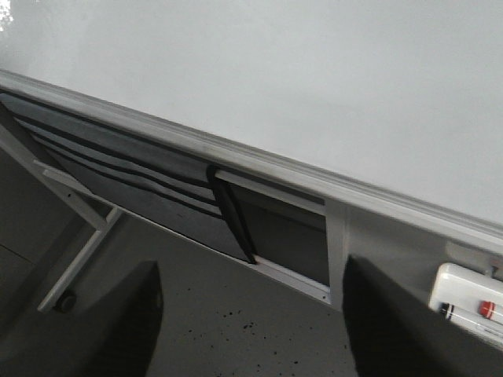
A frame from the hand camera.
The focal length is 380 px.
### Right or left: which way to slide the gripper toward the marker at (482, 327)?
right

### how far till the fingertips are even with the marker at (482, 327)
0.172 m

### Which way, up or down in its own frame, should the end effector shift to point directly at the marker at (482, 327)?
down

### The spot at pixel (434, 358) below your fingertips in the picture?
yes

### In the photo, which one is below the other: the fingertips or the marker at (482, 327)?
the marker at (482, 327)

